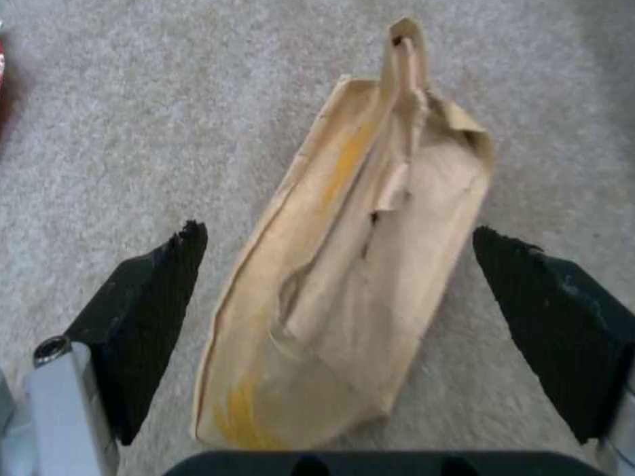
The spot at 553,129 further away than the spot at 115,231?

Yes

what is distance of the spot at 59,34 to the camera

Approximately 0.259 m

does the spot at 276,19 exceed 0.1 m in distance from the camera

Yes

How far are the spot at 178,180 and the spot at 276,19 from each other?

Approximately 0.134 m

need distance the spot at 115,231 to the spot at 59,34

Approximately 0.153 m

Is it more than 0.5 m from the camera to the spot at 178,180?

No

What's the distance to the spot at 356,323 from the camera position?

Approximately 0.159 m

